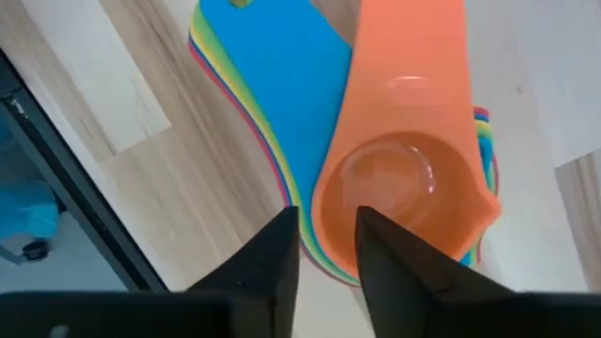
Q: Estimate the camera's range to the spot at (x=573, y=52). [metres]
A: around 0.179 metres
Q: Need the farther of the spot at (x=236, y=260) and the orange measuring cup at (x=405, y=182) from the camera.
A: the orange measuring cup at (x=405, y=182)
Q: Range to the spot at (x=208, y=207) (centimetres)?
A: around 19.3 centimetres
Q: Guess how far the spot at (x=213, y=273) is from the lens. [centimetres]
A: around 6.6 centimetres
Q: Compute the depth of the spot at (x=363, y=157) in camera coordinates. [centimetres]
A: around 12.5 centimetres
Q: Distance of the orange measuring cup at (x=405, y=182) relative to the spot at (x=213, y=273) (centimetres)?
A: around 8.3 centimetres
